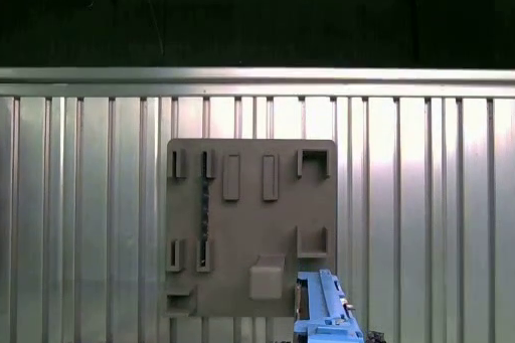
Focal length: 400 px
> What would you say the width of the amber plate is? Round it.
I can't tell, because I don't see any amber plate.
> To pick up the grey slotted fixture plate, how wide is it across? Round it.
0.21 meters
